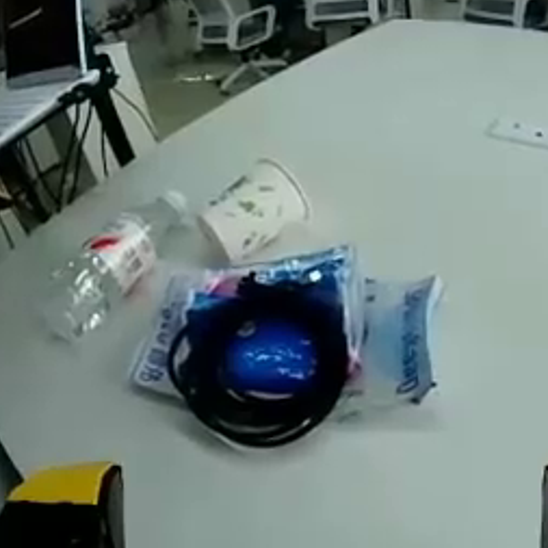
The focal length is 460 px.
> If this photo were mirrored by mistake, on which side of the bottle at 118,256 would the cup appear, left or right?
left
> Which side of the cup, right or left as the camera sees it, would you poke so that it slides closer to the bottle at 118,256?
right
